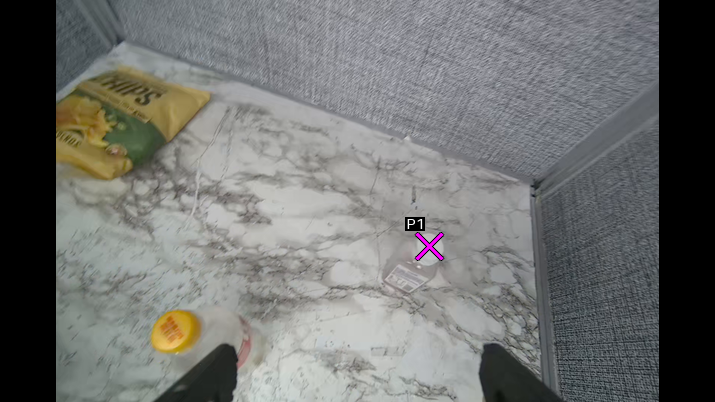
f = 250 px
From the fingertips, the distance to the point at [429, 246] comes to 0.280 m.
